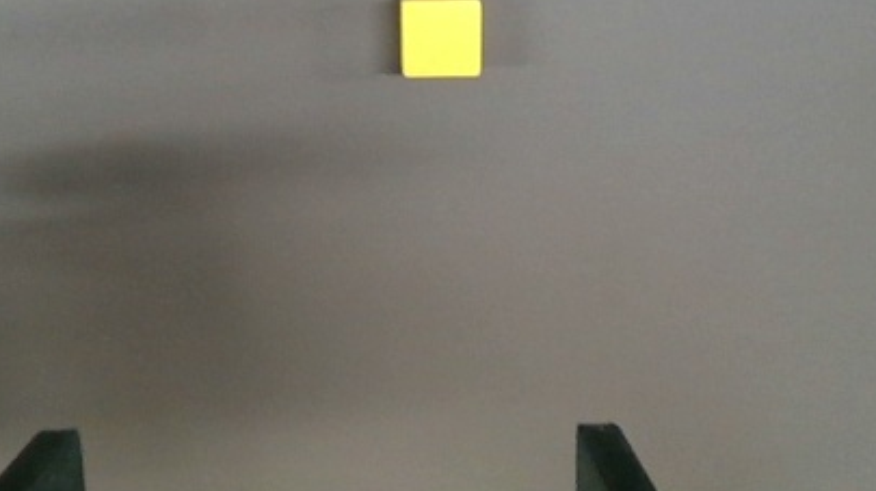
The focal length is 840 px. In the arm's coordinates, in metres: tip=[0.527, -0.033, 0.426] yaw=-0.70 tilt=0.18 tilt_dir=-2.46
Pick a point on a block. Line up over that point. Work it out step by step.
Block: pixel (438, 37)
Spot straight below the gripper: (385, 40)
Error right in the image ~ 0.035 m
Error up in the image ~ 0.008 m
Image right, in the arm's axes = (cos(yaw), sin(yaw)) = (cos(-0.70), sin(-0.70)) = (0.765, -0.644)
Image up, in the arm's axes = (-sin(yaw), cos(yaw)) = (0.644, 0.765)
Move = error right * image right + error up * image up = 0.035 * (0.765, -0.644) + 0.008 * (0.644, 0.765) = (0.032, -0.016) m
New position = tip + move = (0.527, -0.033) + (0.032, -0.016) = (0.559, -0.049) m
Distance to move = sqrt(0.032**2 + (-0.016)**2) = 0.036 m
Already lined up (within 0.02 m)? 0.036 >= 0.02, so no
